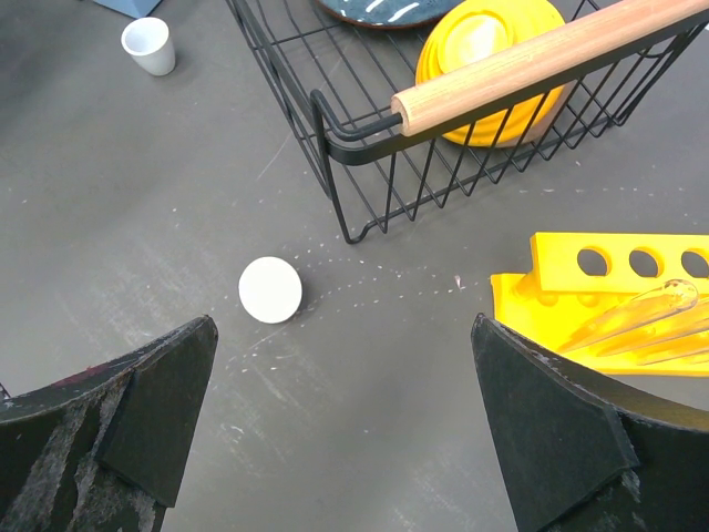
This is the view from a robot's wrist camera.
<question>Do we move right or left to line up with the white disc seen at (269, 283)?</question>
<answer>Left</answer>
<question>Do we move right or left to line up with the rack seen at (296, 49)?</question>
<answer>Left</answer>
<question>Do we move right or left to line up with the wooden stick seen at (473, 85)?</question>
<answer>Right</answer>
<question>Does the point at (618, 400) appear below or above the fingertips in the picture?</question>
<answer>Below</answer>
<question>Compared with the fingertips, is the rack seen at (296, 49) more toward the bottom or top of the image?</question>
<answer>Top</answer>
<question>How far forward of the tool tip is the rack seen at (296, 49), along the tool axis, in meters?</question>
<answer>0.381 m</answer>
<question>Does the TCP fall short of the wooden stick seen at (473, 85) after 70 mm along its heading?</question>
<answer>Yes</answer>
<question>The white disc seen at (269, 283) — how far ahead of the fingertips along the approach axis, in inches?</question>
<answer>5.2 in</answer>
